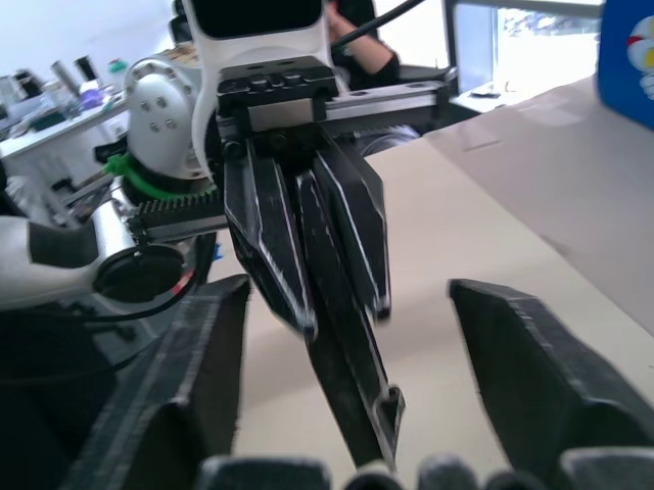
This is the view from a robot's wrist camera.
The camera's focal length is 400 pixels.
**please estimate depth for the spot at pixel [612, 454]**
5.3 centimetres.

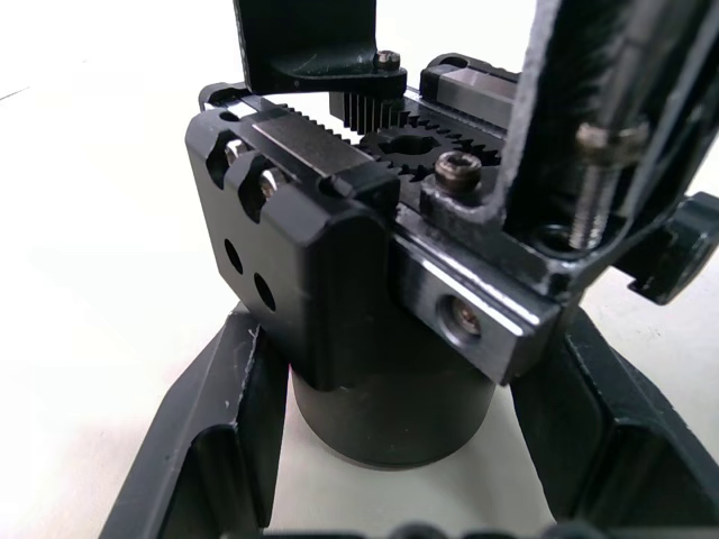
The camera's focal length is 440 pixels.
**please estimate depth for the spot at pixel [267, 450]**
6.9 centimetres.

